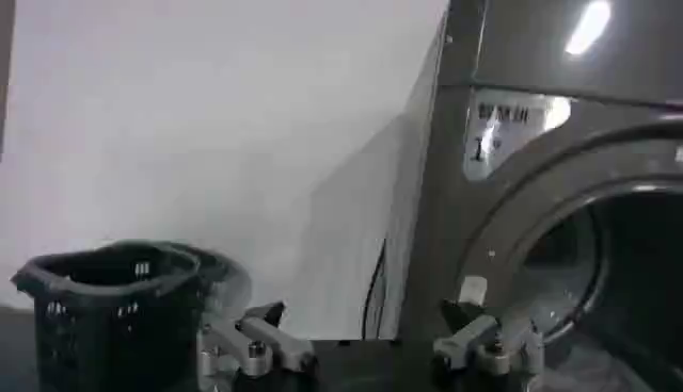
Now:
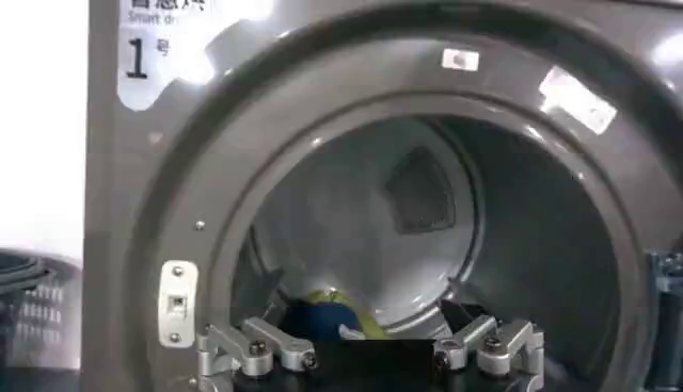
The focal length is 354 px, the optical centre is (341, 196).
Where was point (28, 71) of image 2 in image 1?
[225, 108]
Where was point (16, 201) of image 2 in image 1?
[201, 209]
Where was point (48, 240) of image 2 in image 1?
[220, 243]
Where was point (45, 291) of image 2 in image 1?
[215, 284]
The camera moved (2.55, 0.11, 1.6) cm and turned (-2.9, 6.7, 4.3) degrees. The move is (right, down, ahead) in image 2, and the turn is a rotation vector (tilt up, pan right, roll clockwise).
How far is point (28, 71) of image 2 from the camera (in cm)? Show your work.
Match in image 1: (225, 108)
Lens distortion: small
Without the rotation = (225, 108) rotated by (2.9, -6.7, -4.3) degrees = (168, 95)
Shift in x = 168 − 28 = 140 px
Pixels from centre = 168 − 341 = -173 px
Depth = (focal length × move right − pixels from centre × move ahead) ÷ shift = (354 × 2.55 − (-173) × 1.6) ÷ 140 = (902.7 − (-276.8)) ÷ 140 = 1179.5 ÷ 140 = 8.4 cm
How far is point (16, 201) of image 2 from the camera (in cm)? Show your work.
Match in image 1: (201, 209)
Lens distortion: small
Without the rotation = (201, 209) rotated by (2.9, -6.7, -4.3) degrees = (152, 204)
Shift in x = 152 − 16 = 136 px
Pixels from centre = 152 − 341 = -189 px
Depth = (focal length × move right − pixels from centre × move ahead) ÷ shift = (354 × 2.55 − (-189) × 1.6) ÷ 136 = (902.7 − (-302.4)) ÷ 136 = 1205.1 ÷ 136 = 8.9 cm
